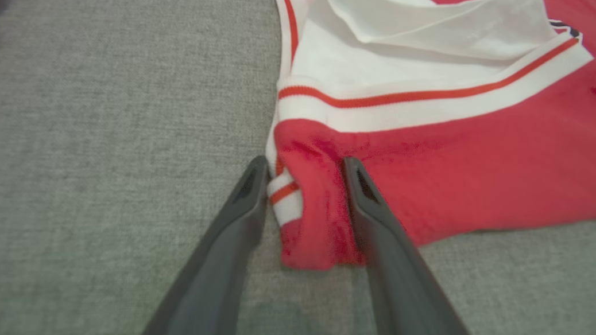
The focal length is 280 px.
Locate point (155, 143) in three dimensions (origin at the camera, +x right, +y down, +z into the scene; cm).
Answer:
(-4.8, -0.8, 9.4)

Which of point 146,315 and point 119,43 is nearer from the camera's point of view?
point 146,315

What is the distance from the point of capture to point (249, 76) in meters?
0.114

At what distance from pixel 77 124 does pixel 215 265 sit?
0.071 meters

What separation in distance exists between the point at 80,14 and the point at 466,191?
17.8 cm

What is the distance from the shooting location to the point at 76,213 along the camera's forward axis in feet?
0.263

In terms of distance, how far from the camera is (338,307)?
82 millimetres

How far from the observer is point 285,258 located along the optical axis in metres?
0.083

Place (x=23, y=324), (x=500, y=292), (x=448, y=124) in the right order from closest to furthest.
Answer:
1. (x=23, y=324)
2. (x=500, y=292)
3. (x=448, y=124)

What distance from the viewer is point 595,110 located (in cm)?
13.4

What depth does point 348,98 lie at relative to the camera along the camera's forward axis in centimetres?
11.3

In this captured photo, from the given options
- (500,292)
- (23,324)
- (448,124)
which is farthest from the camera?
(448,124)

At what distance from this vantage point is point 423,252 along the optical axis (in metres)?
0.096

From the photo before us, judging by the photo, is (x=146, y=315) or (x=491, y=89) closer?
(x=146, y=315)

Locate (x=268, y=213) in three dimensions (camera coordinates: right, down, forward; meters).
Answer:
(-0.010, 0.015, 0.094)

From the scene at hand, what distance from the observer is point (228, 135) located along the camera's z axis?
100 mm

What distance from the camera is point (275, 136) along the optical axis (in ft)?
0.327

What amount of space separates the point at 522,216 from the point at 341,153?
73mm

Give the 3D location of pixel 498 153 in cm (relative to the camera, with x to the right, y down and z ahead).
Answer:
(8.4, -0.6, 11.6)

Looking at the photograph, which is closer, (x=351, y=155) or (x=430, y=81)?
(x=351, y=155)

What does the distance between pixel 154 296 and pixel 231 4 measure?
13.2cm

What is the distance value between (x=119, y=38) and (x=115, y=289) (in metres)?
0.098

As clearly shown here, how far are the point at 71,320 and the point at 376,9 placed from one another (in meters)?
0.153
